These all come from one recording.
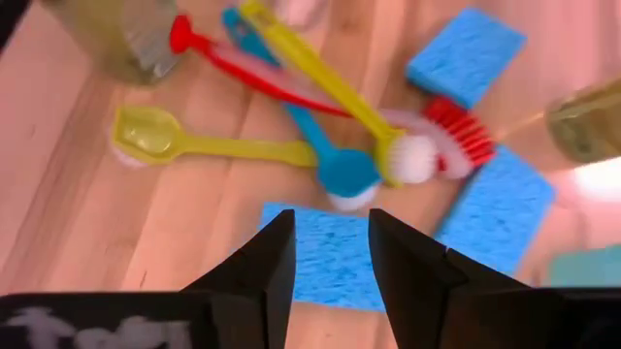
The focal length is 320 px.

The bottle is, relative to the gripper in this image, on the right.
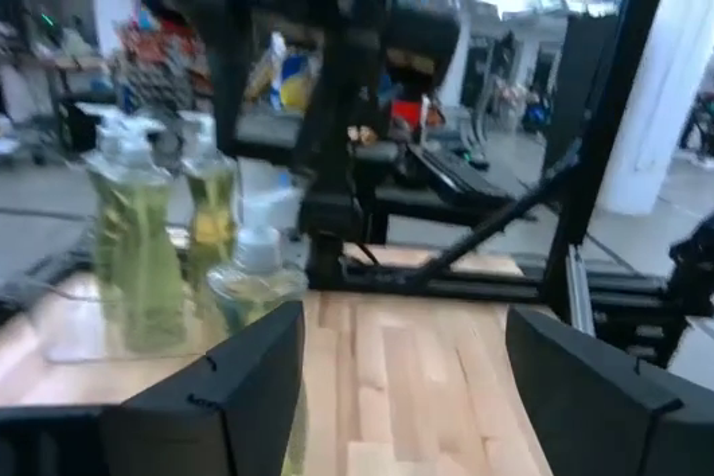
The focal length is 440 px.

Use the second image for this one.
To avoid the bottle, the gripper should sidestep right.
